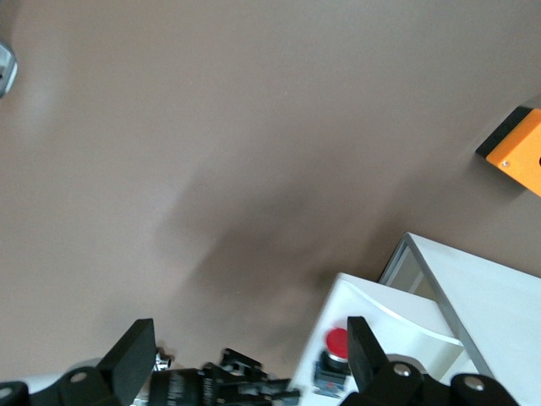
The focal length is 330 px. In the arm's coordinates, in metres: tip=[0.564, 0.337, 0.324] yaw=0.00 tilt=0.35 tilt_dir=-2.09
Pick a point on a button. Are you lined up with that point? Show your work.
Button: pixel (337, 342)
Spot straight below the gripper: (304, 152)
Offset right in the picture ≈ 0.058 m
Offset up in the picture ≈ -0.175 m
Picture right, in the arm's axes = (cos(yaw), sin(yaw)) = (cos(0.00), sin(0.00)) = (1.000, 0.000)
Picture up, in the arm's axes = (-sin(yaw), cos(yaw)) = (0.000, 1.000)
Move = offset right × picture right + offset up × picture up = 0.058 × (1.000, 0.000) + (-0.175) × (0.000, 1.000) = (0.058, -0.175) m
Target = tip + move = (0.564, 0.337) + (0.058, -0.175) = (0.622, 0.162) m
Length of the move = √(0.058² + (-0.175)²) = 0.184 m
Lined up (within 0.02 m)? 0.184 ≥ 0.02, so no
